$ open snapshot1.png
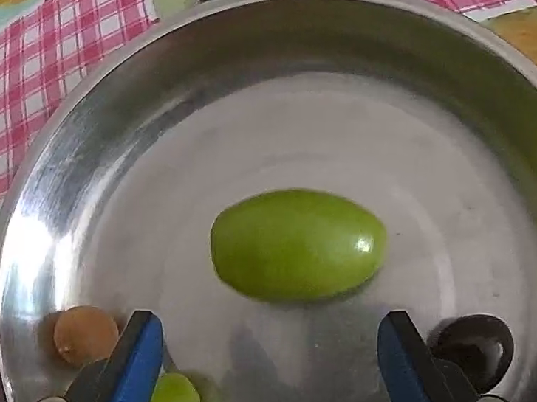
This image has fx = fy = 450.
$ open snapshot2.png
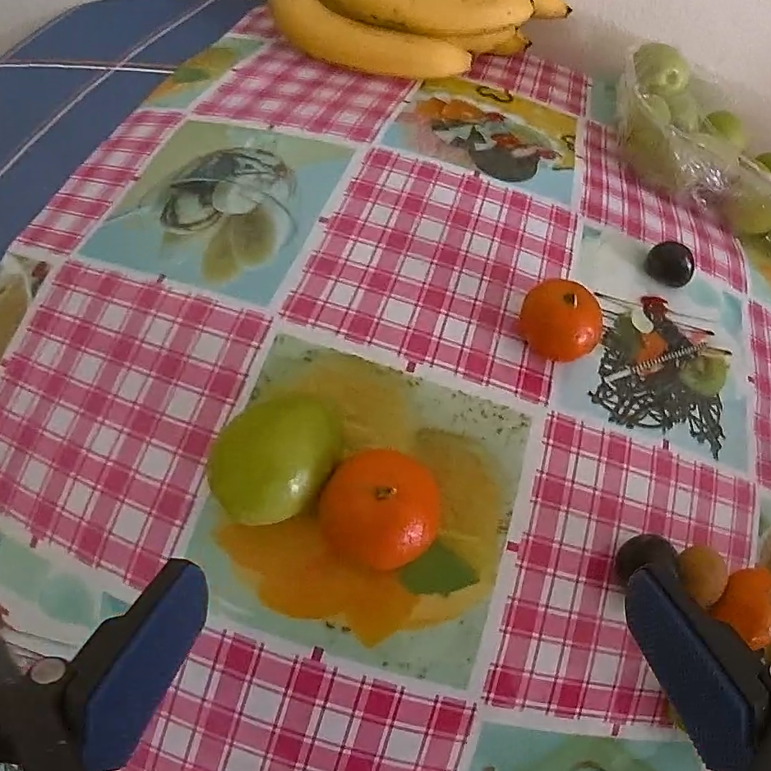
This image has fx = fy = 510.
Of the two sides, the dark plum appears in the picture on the right.
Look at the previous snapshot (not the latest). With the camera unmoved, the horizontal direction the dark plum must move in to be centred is left.
